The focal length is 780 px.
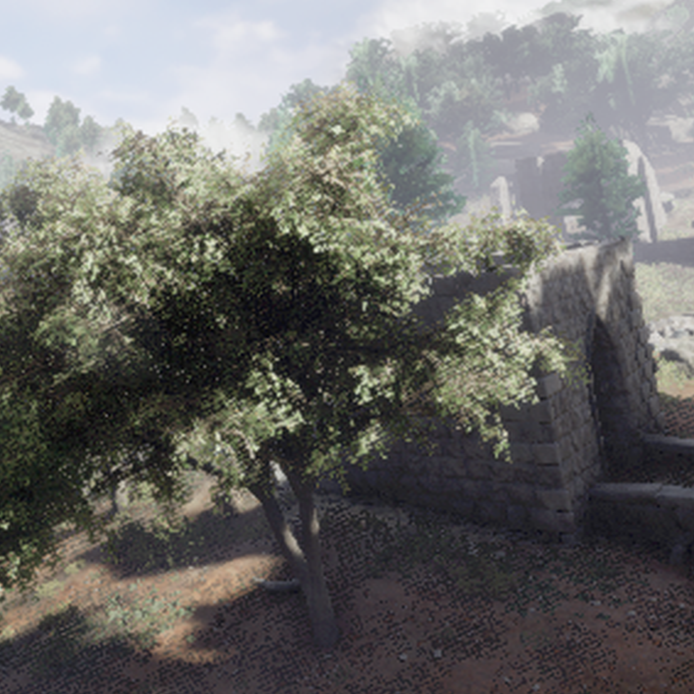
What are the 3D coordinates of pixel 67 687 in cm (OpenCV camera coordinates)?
(-483, 571, 1350)

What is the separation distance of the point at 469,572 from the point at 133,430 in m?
6.43

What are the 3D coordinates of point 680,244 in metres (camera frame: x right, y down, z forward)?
(17.75, -6.07, 46.93)

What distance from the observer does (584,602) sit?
1392 cm

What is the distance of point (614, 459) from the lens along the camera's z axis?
1975cm

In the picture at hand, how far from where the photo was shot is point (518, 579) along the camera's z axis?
14556mm

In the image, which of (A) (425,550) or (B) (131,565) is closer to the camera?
(A) (425,550)

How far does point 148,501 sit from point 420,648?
10.4 metres

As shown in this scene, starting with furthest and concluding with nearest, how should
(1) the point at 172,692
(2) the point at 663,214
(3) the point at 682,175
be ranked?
(3) the point at 682,175 > (2) the point at 663,214 > (1) the point at 172,692

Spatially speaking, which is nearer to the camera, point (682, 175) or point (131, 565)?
point (131, 565)

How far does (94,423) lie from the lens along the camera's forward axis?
1132 cm

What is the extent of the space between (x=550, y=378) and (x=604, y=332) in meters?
3.26

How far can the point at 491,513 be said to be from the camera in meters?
17.1

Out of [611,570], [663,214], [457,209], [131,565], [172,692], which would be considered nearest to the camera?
[172,692]

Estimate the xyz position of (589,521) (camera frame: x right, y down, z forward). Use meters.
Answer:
(4.47, 3.21, 16.96)

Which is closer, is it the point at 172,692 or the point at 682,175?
the point at 172,692

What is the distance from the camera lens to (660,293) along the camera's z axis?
36527 mm

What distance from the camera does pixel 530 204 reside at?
49.6 meters

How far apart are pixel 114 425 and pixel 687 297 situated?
99.2 feet

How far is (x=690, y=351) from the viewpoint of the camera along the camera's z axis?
2654cm

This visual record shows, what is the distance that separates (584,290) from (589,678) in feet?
27.3

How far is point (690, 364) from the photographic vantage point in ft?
83.8

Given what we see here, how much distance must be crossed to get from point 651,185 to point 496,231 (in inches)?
1787
